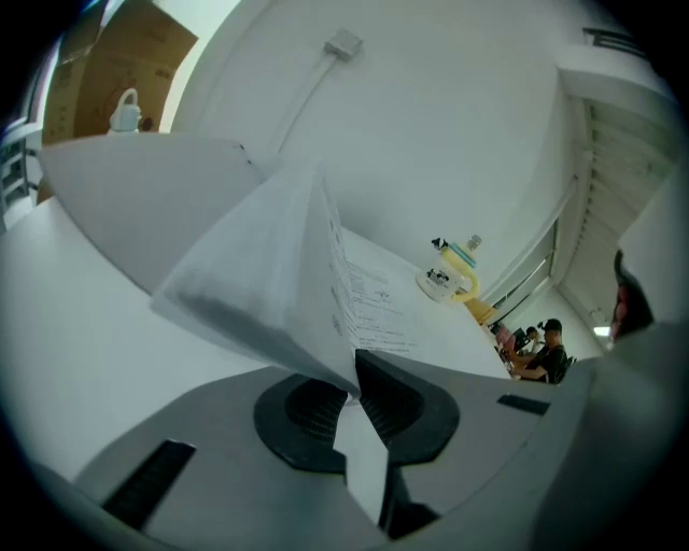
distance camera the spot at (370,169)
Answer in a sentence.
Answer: The spot at (370,169) sits about 0.51 m away.
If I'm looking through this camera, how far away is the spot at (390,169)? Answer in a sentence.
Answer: The spot at (390,169) sits about 0.51 m away.
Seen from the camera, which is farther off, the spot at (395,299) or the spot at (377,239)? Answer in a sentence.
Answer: That's the spot at (377,239).
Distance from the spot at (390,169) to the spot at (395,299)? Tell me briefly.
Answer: Looks like 0.47 m.
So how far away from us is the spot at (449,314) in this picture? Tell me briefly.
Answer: Depth: 0.45 m.
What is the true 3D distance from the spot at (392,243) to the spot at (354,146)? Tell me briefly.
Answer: approx 0.43 m
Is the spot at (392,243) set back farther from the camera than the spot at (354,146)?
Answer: yes
